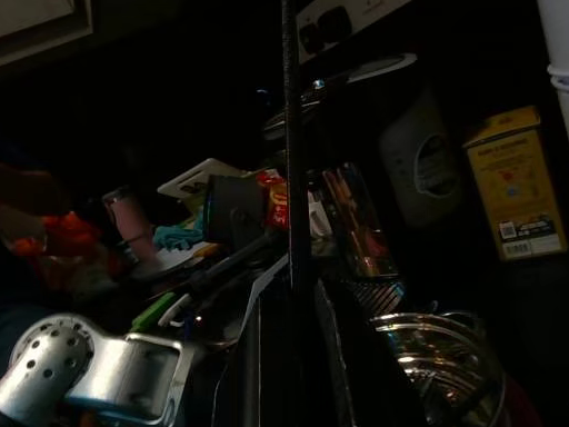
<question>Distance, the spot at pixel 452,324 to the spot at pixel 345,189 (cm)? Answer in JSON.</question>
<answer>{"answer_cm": 18}</answer>
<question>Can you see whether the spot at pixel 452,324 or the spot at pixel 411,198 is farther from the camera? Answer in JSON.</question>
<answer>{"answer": "spot at pixel 411,198"}</answer>
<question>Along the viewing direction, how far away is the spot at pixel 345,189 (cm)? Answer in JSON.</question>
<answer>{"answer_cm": 47}</answer>
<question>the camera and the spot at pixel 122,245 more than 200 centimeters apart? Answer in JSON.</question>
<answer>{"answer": false}</answer>
